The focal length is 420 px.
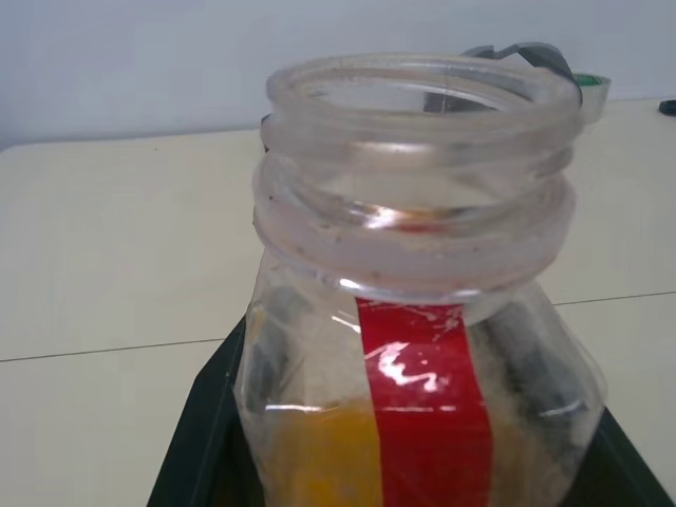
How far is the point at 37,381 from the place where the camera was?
0.721ft

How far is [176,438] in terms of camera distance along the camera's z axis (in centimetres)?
6.3

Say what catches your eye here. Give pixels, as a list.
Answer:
- bottle (417, 317)

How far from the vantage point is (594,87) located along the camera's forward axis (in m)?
0.447

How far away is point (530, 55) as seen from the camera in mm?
290

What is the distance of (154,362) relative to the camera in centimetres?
22.7

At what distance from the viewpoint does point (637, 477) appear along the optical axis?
6.0cm

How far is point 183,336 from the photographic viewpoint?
0.242 metres
